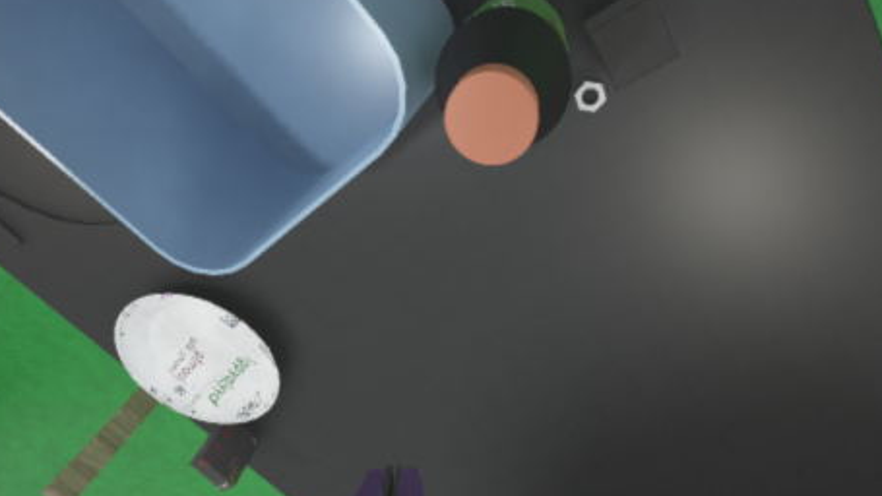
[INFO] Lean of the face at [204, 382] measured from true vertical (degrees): 89
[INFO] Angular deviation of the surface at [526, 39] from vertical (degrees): 24
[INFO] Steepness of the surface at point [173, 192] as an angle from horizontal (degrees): 90
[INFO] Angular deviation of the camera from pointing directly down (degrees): 31
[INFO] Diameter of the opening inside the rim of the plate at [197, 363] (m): 0.140
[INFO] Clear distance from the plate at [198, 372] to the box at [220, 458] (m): 0.009
